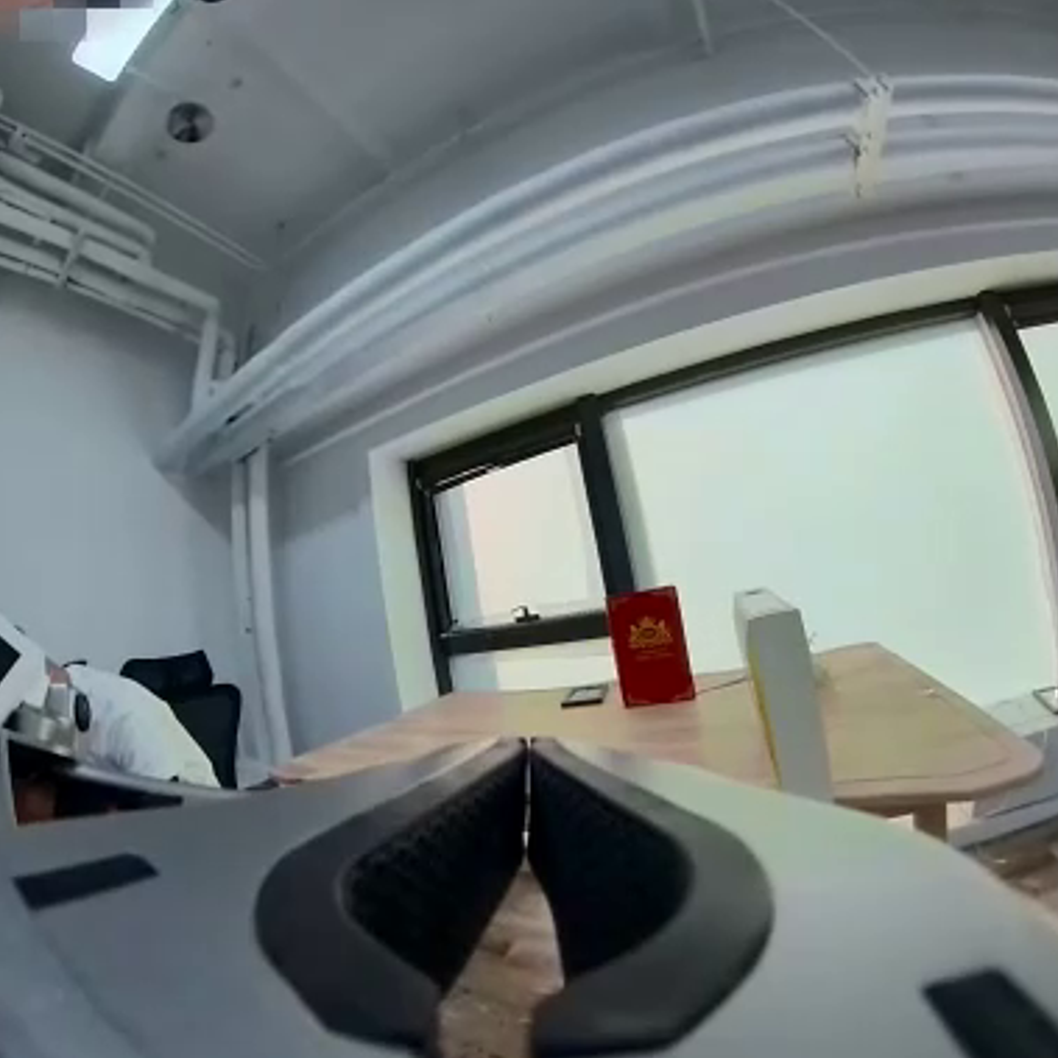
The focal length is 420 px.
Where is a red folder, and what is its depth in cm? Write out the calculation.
Location: (654, 649)
Edge pixels: (615, 653), (684, 642)
Size in pixels = √((684 - 615)² + (653 - 642)²) = 70 px
Actual size ≈ 16.6 cm
Distance = focal length × actual size / size in pixels = 420 × 16.6 / 70 = 99.6 cm
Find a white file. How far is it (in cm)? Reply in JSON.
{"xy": [783, 693], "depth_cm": 40.3}
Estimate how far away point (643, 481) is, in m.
1.647
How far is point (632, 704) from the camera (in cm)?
95.6
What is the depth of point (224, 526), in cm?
207.0
